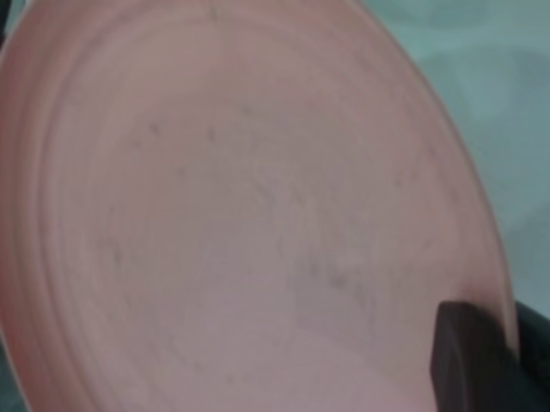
**Pixel (x=45, y=366) further away than pixel (x=209, y=330)? (Y/N)**
Y

**How far is pixel (x=285, y=297) from me, looking through this camera? Answer in inches.**
6.2

**Compute the depth of pixel (x=216, y=144) in camera coordinates. Answer in inches.**
6.4

**Roughly how far is pixel (x=285, y=297) from pixel (x=109, y=195) in the actual scene? Answer in inches.**
3.1

